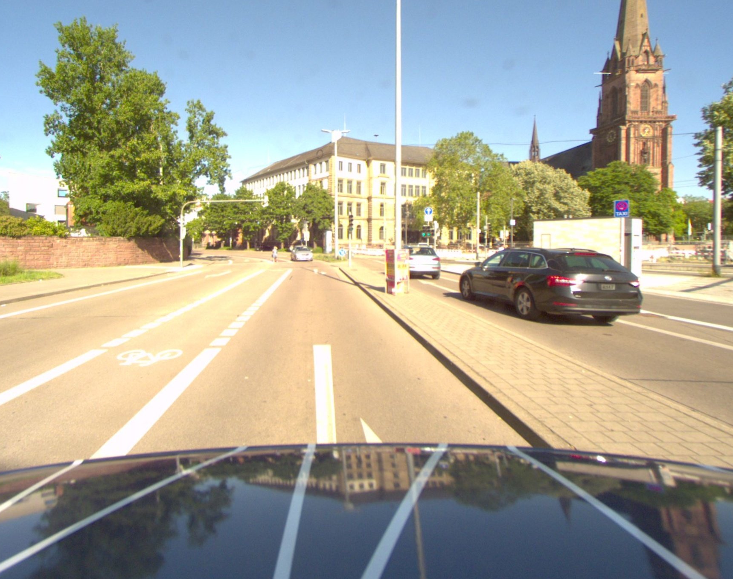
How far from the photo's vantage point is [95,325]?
810 cm

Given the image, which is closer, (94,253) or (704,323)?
(704,323)

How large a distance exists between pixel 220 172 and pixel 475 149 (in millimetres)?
46461

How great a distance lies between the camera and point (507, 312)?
10.2 meters

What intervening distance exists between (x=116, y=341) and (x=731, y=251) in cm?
4609

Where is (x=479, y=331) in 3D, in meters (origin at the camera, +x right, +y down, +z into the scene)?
(1.87, 0.69, 7.13)

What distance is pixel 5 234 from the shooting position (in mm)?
20291

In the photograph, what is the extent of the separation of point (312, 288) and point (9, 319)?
30.6 ft

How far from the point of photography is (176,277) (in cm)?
2101

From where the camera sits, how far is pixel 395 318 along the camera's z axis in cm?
835

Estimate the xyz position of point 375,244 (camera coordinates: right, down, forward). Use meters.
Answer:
(1.12, -8.29, 71.53)

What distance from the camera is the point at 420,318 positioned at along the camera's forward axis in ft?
27.5

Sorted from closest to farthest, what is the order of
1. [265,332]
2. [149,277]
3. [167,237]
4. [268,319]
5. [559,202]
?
[265,332], [268,319], [149,277], [167,237], [559,202]

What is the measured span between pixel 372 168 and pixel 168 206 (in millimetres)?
54171

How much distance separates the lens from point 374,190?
259ft

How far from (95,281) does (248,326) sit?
1363cm

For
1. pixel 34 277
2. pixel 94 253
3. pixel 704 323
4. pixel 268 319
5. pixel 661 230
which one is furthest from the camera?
pixel 661 230

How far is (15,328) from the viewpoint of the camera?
7736mm

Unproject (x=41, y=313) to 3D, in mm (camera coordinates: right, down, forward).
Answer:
(-8815, 693, 9500)

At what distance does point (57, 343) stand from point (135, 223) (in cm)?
2644

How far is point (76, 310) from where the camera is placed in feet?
33.0

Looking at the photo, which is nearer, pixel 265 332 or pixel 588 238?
pixel 265 332

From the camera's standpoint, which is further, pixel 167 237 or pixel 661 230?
pixel 661 230
